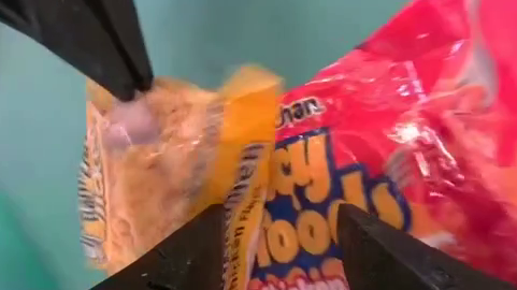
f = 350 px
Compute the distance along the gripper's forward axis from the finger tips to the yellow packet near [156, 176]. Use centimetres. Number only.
0.7

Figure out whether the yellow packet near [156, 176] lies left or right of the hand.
left

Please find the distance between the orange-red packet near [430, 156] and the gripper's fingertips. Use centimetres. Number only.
4.5

